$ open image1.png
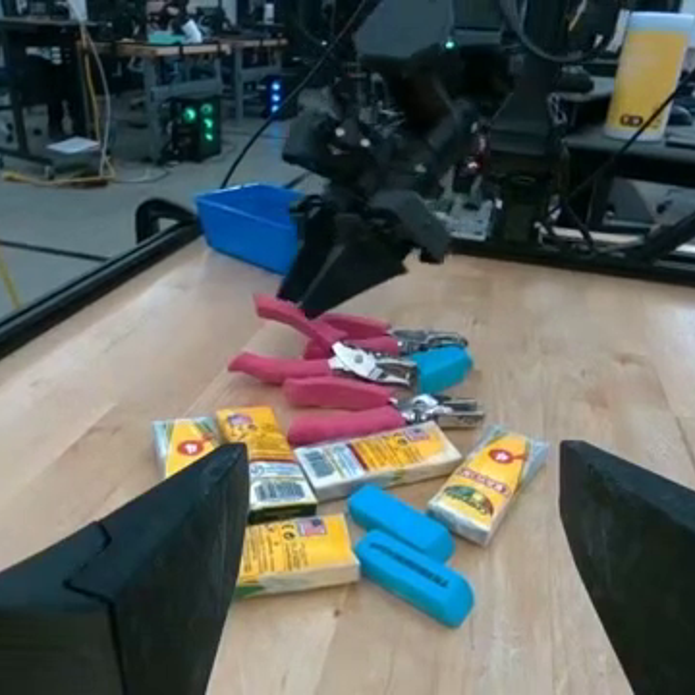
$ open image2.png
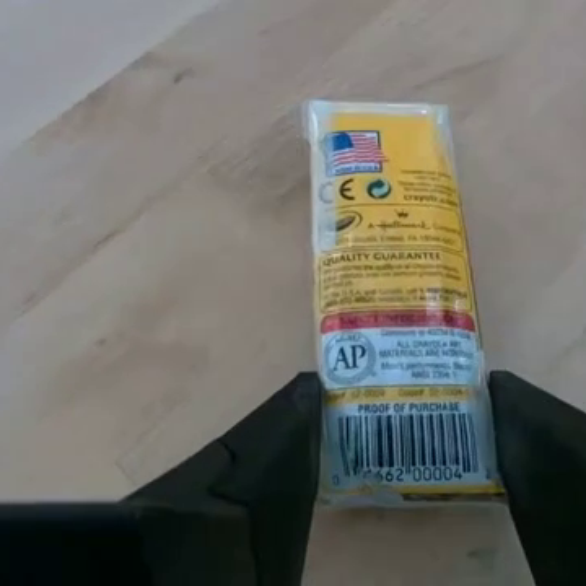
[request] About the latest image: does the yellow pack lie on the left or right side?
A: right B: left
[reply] A
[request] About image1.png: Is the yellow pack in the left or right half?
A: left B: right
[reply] B
